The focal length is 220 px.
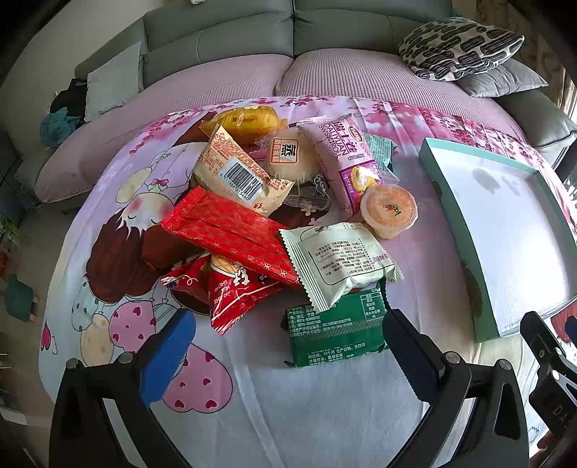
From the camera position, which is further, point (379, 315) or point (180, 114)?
point (180, 114)

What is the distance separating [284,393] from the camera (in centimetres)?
13.2

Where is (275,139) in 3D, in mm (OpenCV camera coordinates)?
(-12, -104, 195)

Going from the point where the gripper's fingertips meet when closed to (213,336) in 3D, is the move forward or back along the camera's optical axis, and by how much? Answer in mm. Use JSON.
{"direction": "forward", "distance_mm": 26}

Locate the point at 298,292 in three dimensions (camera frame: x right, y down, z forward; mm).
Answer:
(8, 35, 169)

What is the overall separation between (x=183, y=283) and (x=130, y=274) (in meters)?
0.10

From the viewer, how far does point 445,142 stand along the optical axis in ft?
0.65

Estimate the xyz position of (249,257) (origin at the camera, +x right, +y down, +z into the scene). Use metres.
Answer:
(-0.023, 0.006, 0.134)

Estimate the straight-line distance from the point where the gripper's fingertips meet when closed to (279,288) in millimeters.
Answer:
23

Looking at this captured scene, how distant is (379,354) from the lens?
138 mm

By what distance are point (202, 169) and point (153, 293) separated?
123 mm

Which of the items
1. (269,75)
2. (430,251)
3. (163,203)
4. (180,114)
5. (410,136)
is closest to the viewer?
(430,251)

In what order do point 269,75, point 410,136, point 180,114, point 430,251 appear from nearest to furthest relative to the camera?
point 430,251, point 410,136, point 180,114, point 269,75

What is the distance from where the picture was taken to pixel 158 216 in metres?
0.22

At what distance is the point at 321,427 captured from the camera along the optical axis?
0.381 feet

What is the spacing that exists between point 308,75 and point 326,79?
5.7 cm

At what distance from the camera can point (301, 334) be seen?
0.13 meters

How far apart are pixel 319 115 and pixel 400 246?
234 mm

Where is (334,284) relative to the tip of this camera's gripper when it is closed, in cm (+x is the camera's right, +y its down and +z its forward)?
(2.9, -1.1, 0.5)

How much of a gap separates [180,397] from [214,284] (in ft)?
0.35

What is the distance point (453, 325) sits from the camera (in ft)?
0.45

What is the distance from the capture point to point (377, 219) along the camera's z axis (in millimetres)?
160

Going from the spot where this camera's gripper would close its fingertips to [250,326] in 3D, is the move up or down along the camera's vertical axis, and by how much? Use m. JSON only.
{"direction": "down", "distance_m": 0.025}

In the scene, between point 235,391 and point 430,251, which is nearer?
point 235,391

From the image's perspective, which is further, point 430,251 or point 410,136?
point 410,136

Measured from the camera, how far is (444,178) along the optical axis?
17.4cm

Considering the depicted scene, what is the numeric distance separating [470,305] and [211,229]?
21.9 cm
